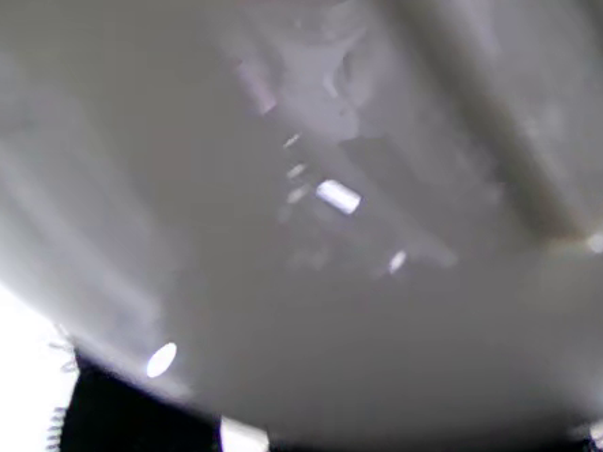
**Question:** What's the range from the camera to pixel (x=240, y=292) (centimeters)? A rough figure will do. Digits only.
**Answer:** 7

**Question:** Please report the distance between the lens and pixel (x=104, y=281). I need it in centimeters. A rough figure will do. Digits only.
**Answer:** 7

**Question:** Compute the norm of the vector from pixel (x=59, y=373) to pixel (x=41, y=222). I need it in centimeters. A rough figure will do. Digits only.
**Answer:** 39

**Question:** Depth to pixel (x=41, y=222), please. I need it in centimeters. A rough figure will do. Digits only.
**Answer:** 7

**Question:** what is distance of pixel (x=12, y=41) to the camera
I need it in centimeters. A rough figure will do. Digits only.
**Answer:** 6

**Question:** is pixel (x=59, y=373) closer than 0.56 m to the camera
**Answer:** Yes

